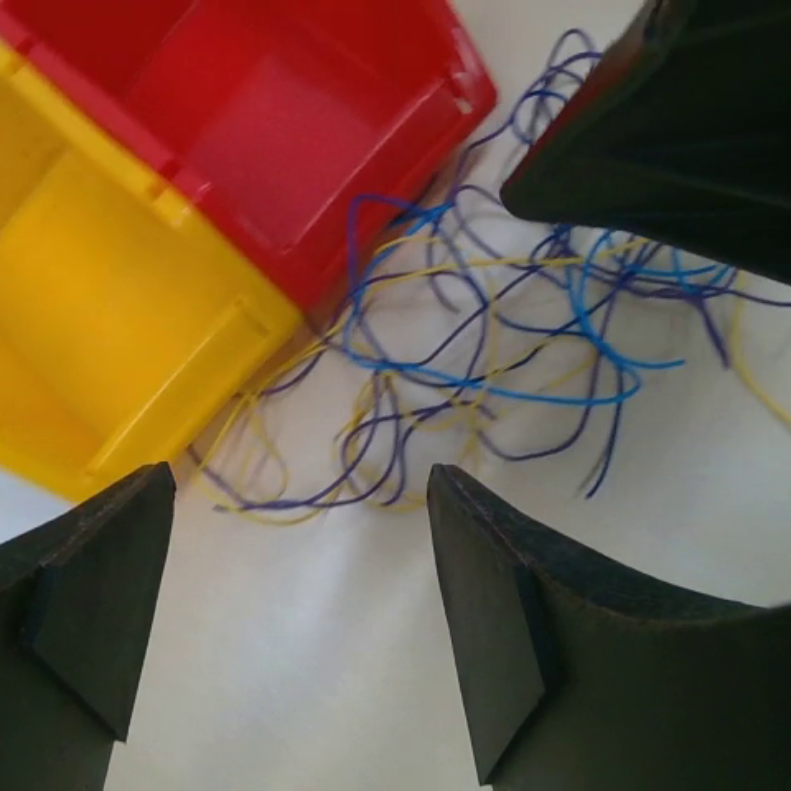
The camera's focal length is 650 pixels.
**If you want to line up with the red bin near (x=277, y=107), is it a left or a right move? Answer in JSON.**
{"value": "left"}

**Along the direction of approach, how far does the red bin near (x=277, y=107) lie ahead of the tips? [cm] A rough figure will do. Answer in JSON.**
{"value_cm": 23}

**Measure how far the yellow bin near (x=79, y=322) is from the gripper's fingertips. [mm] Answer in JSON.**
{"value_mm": 217}

